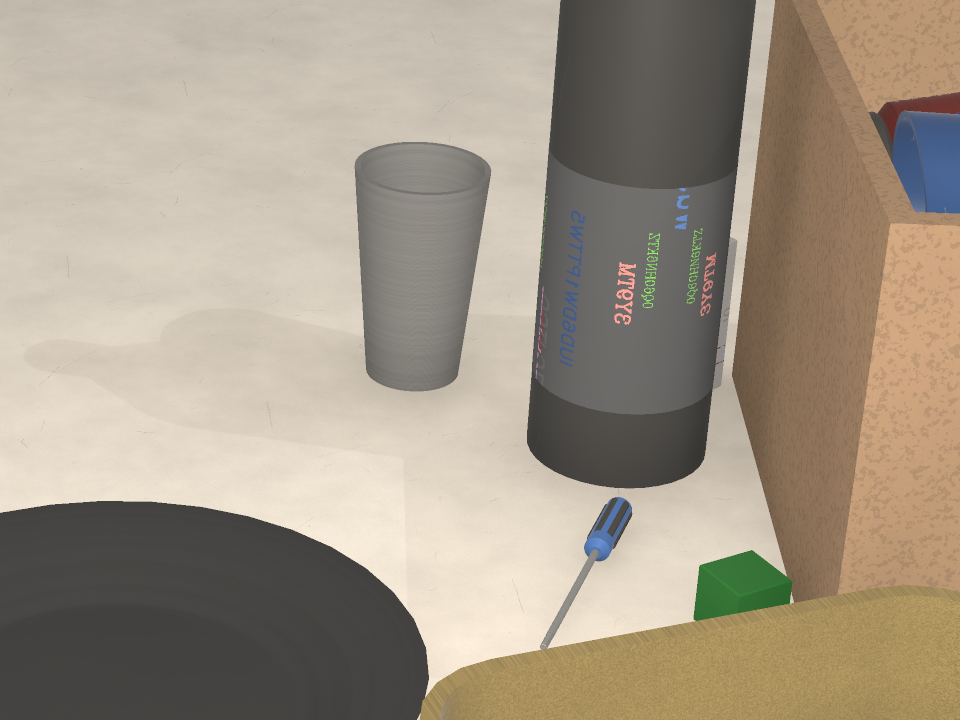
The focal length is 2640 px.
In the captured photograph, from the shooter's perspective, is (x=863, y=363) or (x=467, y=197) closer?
(x=863, y=363)

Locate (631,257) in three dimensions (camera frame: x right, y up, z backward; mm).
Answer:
(69, 47, -1201)

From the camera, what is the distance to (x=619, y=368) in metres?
1.227

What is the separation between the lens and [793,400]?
1.191 metres

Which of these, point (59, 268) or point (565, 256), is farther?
point (59, 268)

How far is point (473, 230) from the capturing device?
51.12 inches

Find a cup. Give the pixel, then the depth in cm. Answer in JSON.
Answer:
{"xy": [418, 258], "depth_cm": 129.0}

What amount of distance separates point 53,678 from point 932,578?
36.1 centimetres

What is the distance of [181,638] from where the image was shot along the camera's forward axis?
43.70 inches

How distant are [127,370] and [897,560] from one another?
0.442 meters

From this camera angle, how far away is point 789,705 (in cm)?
103.5

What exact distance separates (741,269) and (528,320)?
146mm

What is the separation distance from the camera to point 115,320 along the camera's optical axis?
4.537ft

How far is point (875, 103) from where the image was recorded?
129.1cm

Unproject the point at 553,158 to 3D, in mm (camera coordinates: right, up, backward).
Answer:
(34, 93, -1213)

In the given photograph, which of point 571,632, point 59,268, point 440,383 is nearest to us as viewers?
point 571,632

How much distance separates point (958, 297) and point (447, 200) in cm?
33.1

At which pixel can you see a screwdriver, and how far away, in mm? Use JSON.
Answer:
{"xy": [595, 551], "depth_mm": 1186}

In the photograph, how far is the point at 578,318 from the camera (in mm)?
1224
